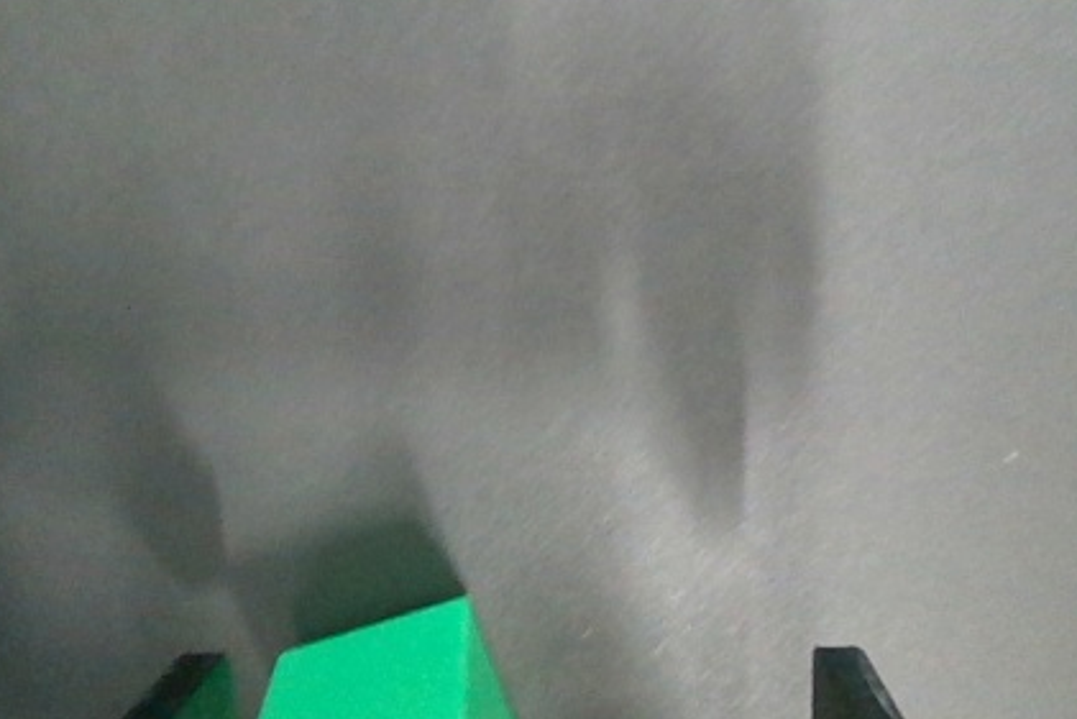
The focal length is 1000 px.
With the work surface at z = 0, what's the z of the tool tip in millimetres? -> Approx. 17 mm.
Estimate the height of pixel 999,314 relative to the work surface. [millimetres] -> Approx. 0 mm.
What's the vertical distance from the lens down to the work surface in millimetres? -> Approx. 158 mm.
